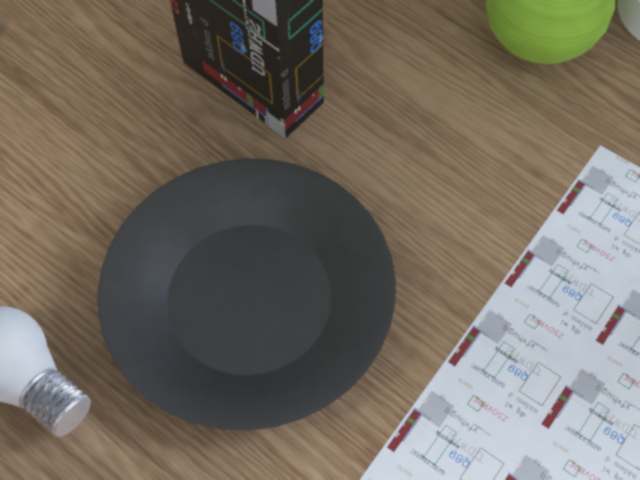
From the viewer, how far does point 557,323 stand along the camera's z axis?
1.780 feet

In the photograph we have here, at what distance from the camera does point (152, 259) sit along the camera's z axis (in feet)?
1.812

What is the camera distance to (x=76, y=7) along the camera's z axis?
0.651 m

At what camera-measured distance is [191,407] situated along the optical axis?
0.504 meters

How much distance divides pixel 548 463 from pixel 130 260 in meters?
0.253

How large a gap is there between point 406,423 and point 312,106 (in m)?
0.206

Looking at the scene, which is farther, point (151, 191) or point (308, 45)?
point (151, 191)

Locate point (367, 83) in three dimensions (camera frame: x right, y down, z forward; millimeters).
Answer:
(30, -100, 620)

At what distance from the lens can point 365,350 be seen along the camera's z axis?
51.7cm

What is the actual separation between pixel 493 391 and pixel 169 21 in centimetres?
32.2

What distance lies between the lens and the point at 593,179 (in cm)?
58.5

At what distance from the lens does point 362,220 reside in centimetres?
55.3

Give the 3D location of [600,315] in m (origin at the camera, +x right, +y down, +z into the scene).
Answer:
(0.158, 0.042, 0.545)

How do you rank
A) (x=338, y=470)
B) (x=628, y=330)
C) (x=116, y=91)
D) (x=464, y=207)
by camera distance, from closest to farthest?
(x=338, y=470) → (x=628, y=330) → (x=464, y=207) → (x=116, y=91)

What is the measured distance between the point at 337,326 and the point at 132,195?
152 mm

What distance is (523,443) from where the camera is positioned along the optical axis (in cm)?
51.2
